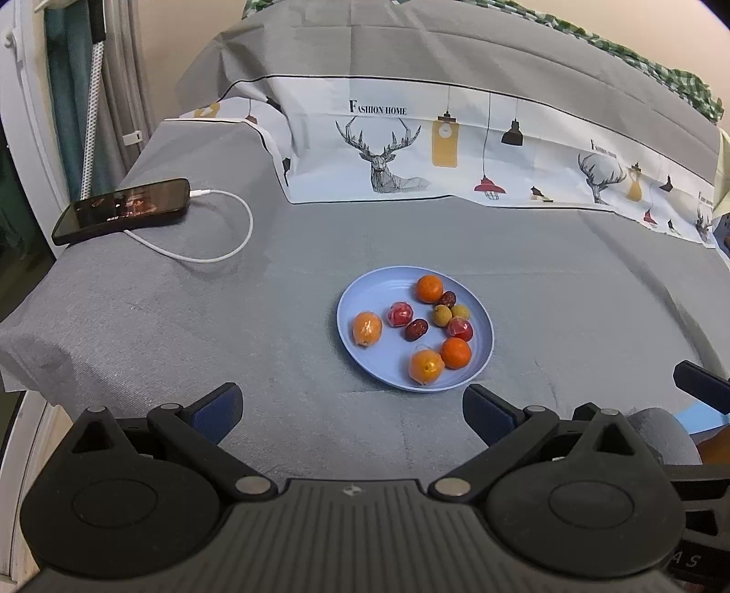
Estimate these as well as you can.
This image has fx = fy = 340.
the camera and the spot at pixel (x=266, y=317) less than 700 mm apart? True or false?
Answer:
true
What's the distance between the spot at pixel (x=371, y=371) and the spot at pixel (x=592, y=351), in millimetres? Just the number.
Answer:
340
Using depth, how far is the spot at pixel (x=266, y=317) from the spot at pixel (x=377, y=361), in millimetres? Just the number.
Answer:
137
